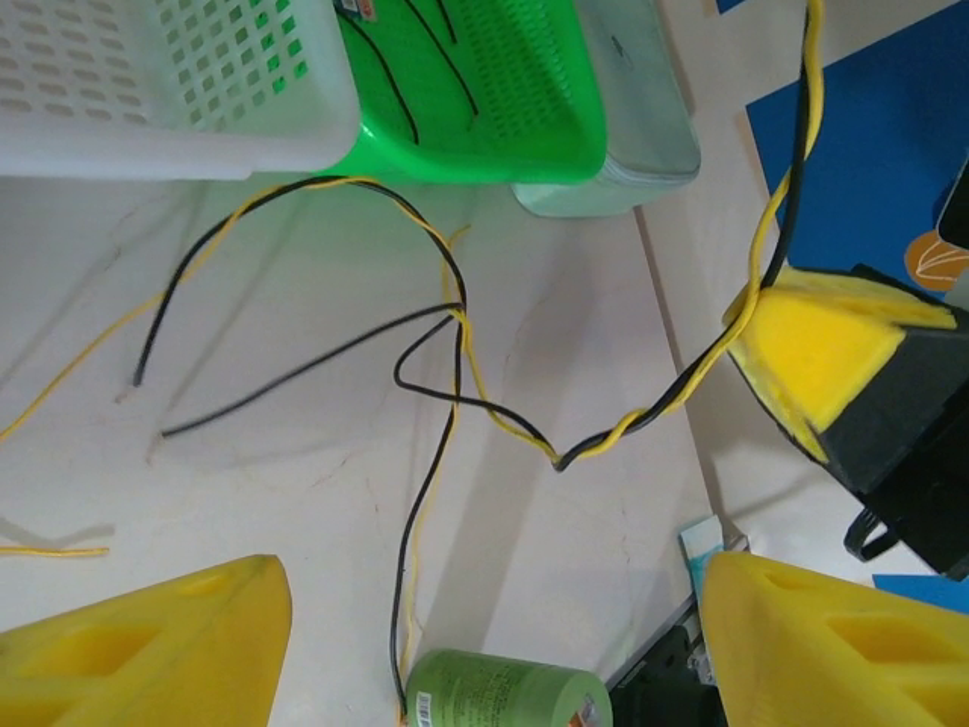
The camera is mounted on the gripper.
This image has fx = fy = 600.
My fingers need to get to the small label @ <421, 695>. Left or right, up or down, forward or back, by how much each?
left 3.8 cm, down 23.4 cm, forward 14.5 cm

How far left or right of the fingertips is the white basket @ <123, 90>?
left 17.9 cm

Find the depth of the white basket @ <123, 90>.
28.6 cm

